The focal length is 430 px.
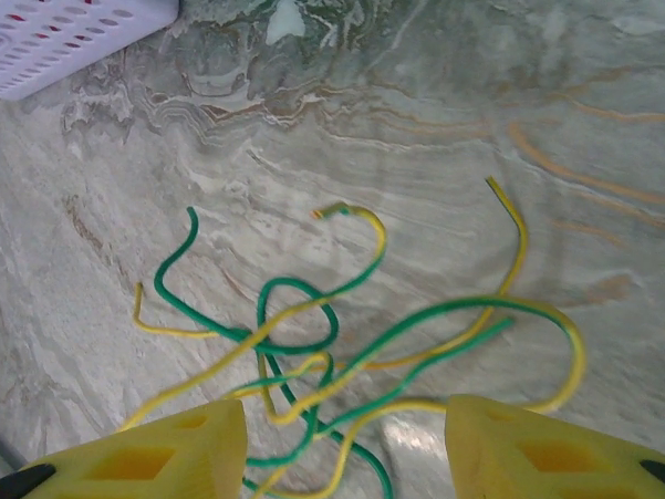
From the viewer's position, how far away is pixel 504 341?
0.121 meters

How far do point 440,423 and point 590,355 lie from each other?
0.049 metres

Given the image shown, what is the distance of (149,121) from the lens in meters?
0.239

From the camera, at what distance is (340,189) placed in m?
0.157

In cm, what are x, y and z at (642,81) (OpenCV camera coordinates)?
(7.4, -4.0, 10.1)

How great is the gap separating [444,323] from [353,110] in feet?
0.263

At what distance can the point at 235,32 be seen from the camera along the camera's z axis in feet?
0.637

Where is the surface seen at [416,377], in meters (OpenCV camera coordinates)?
(0.027, 0.041, 0.138)

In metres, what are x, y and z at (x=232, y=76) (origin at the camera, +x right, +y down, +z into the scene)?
(-0.045, -0.077, 0.195)

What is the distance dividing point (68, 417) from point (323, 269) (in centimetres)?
26.3

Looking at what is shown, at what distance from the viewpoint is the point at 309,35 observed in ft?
0.548

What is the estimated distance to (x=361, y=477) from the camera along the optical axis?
0.495ft

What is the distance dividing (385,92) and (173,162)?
128 millimetres

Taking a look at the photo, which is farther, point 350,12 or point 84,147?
point 84,147

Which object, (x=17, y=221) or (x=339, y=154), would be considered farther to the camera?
(x=17, y=221)

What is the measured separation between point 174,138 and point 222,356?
0.114 m

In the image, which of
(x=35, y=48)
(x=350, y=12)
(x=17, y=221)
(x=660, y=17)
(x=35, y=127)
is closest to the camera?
(x=660, y=17)

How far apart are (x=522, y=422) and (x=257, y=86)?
0.533 feet

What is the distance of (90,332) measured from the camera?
0.938ft

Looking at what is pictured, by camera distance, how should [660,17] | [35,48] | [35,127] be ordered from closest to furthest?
[660,17] → [35,48] → [35,127]

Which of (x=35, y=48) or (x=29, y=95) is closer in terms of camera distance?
(x=35, y=48)

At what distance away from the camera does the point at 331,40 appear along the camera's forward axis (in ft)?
0.525

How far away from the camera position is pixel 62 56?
0.261 metres
